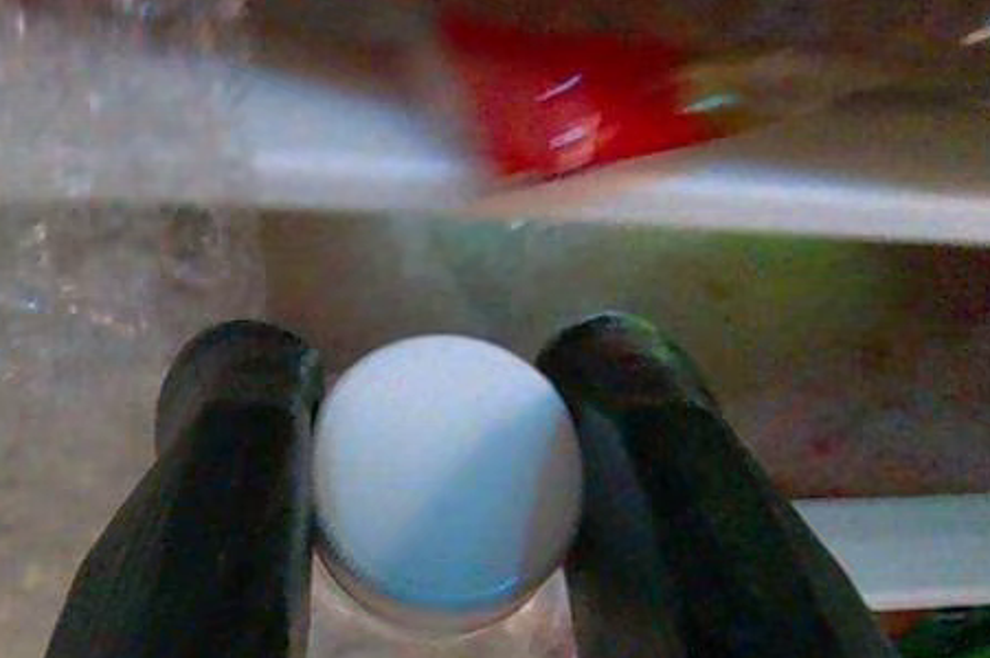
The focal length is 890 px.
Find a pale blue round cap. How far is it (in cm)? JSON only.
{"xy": [446, 472], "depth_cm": 8.1}
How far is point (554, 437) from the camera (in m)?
0.08
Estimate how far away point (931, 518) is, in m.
0.32
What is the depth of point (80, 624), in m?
0.06
